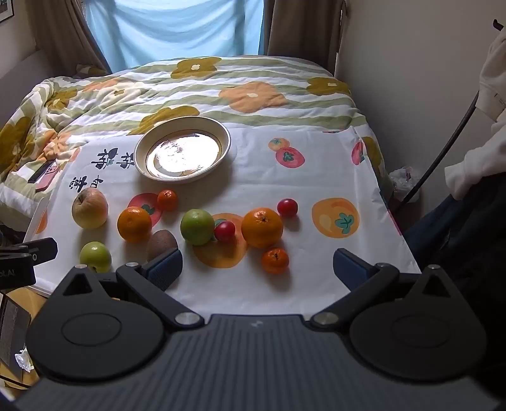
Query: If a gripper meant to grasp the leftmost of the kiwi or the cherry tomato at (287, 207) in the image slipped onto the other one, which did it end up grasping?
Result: the cherry tomato
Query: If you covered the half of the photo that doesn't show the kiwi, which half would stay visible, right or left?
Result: left
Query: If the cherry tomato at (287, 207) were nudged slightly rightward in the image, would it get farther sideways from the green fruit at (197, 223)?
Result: yes
